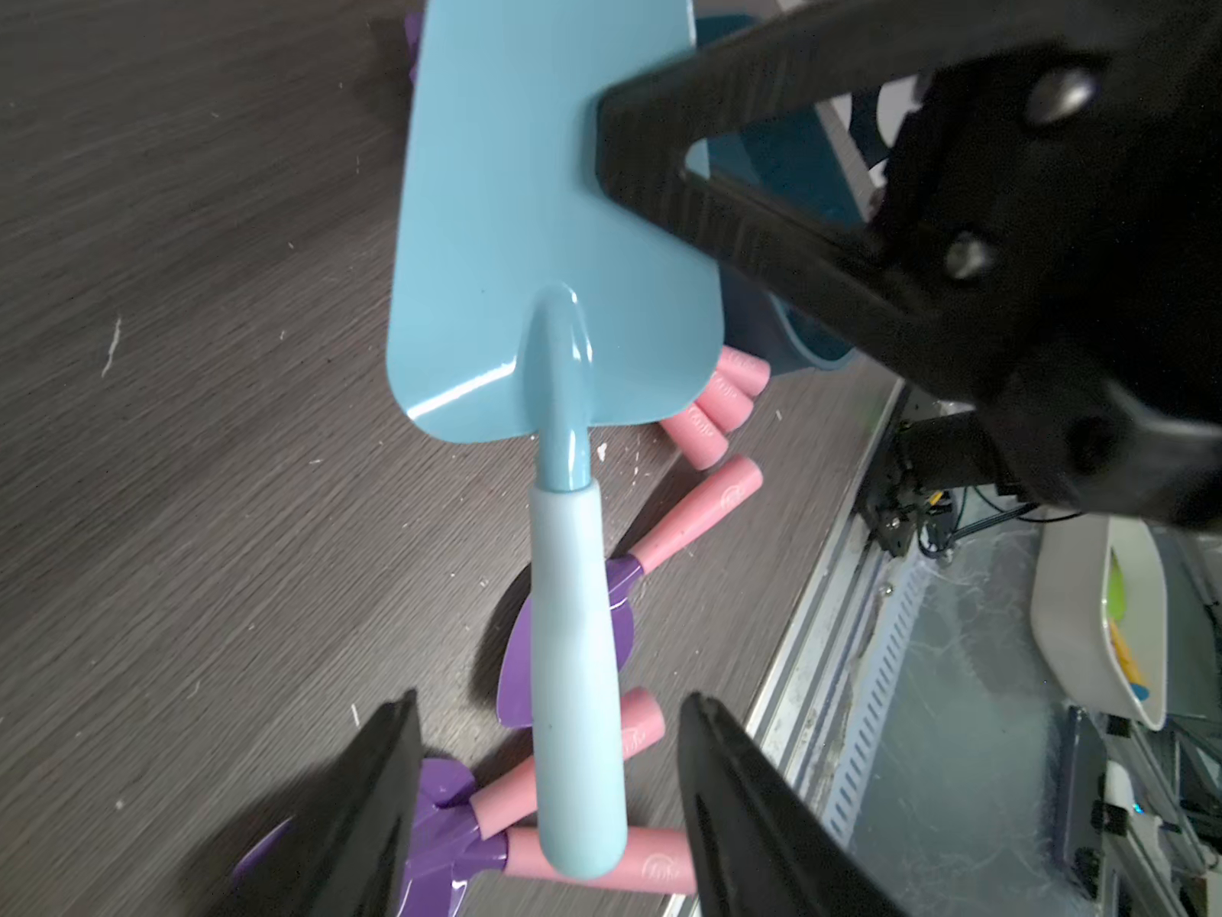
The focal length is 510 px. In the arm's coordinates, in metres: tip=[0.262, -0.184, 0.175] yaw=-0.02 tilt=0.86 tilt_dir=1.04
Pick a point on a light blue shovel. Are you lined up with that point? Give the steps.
Light blue shovel: at (554, 313)
Where the gripper would land if lowered vertically: (365, 648)
Offset right in the image ≈ -0.002 m
Offset up in the image ≈ 0.075 m
Image right, in the arm's axes = (cos(yaw), sin(yaw)) = (cos(-0.02), sin(-0.02)) = (1.000, -0.020)
Image up, in the arm's axes = (-sin(yaw), cos(yaw)) = (0.020, 1.000)
Move = offset right × image right + offset up × image up = -0.002 × (1.000, -0.020) + 0.075 × (0.020, 1.000) = (-0.001, 0.075) m
New position = tip + move = (0.262, -0.184) + (-0.001, 0.075) = (0.261, -0.109) m
Distance to move = √((-0.001)² + 0.075²) = 0.075 m
Lined up (within 0.02 m)? 0.075 ≥ 0.02, so no
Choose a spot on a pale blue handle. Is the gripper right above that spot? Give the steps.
Pale blue handle: at (575, 666)
Where the gripper would land if lowered vertically: (365, 648)
Offset right in the image ≈ 0.011 m
Offset up in the image ≈ 0.010 m (measured parallel to the ground, though from here the point appears below the landing spot)
Image right, in the arm's axes = (cos(yaw), sin(yaw)) = (cos(-0.02), sin(-0.02)) = (1.000, -0.020)
Image up, in the arm's axes = (-sin(yaw), cos(yaw)) = (0.020, 1.000)
Move = offset right × image right + offset up × image up = 0.011 × (1.000, -0.020) + 0.010 × (0.020, 1.000) = (0.011, 0.010) m
New position = tip + move = (0.262, -0.184) + (0.011, 0.010) = (0.273, -0.174) m
Distance to move = √(0.011² + 0.010²) = 0.015 m
Lined up (within 0.02 m)? 0.015 < 0.02, so yes
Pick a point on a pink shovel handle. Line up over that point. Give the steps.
Pink shovel handle: at (718, 494)
Where the gripper would land if lowered vertically: (365, 648)
Offset right in the image ≈ 0.200 m
Offset up in the image ≈ 0.076 m
Image right, in the arm's axes = (cos(yaw), sin(yaw)) = (cos(-0.02), sin(-0.02)) = (1.000, -0.020)
Image up, in the arm's axes = (-sin(yaw), cos(yaw)) = (0.020, 1.000)
Move = offset right × image right + offset up × image up = 0.200 × (1.000, -0.020) + 0.076 × (0.020, 1.000) = (0.202, 0.072) m
New position = tip + move = (0.262, -0.184) + (0.202, 0.072) = (0.464, -0.112) m
Distance to move = √(0.202² + 0.072²) = 0.214 m
Lined up before moving (within 0.02 m)? 0.214 ≥ 0.02, so no
